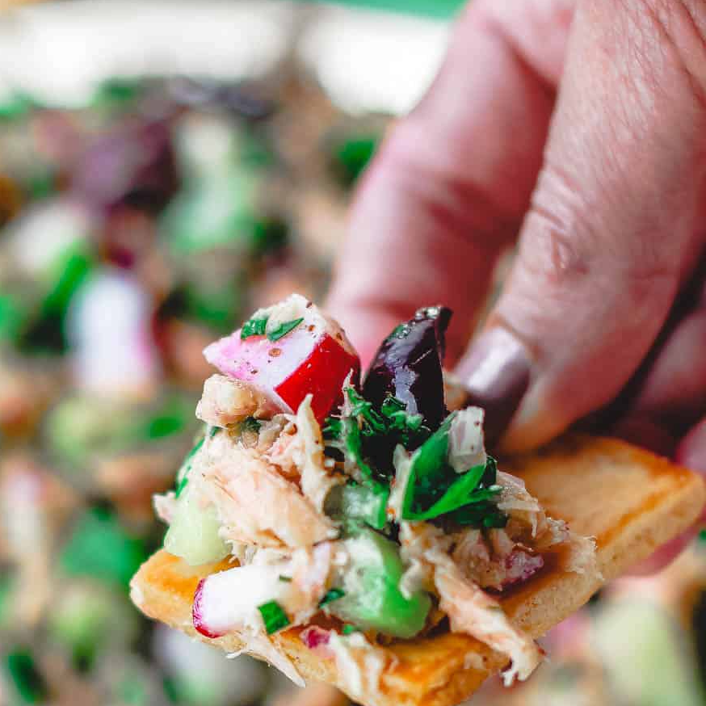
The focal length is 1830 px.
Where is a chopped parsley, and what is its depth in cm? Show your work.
Location: (451, 488)
Edges: (411, 463), (504, 523)
Span in pixels = sqrt((504 - 411)^2 + (523 - 463)^2) = 111 px
Real span ≈ 1.2 cm
Depth = focal length * real span / span in pixels = 1830 * 1.2 / 111 = 19.8 cm
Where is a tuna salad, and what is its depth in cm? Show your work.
Location: (351, 495)
Edges: (203, 399), (540, 648)
Span in pixels = sqrt((540 - 203)^2 + (648 - 399)^2) = 419 px
Real span ≈ 4.4 cm
Depth = focal length * real span / span in pixels = 1830 * 4.4 / 419 = 19.2 cm
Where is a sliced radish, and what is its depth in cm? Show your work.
Location: (289, 357)
Edges: (207, 346), (358, 368)
Span in pixels = sqrt((358 - 207)^2 + (368 - 346)^2) = 153 px
Real span ≈ 1.7 cm
Depth = focal length * real span / span in pixels = 1830 * 1.7 / 153 = 20.3 cm
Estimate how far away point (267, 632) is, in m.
0.19
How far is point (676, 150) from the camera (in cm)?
21.5
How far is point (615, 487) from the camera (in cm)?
21.9
